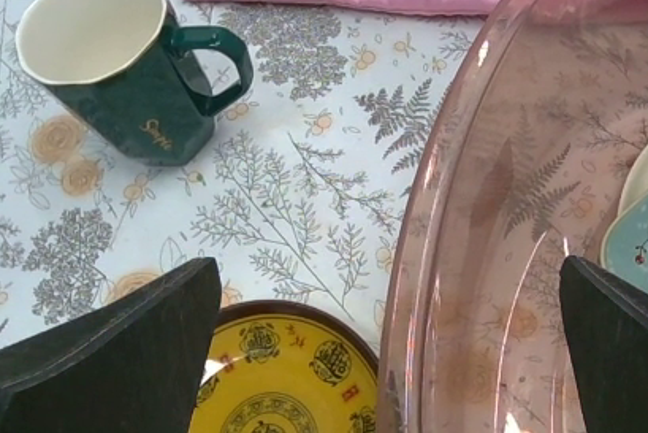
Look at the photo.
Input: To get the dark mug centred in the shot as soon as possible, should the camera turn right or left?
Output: left
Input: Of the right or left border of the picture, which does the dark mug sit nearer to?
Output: left
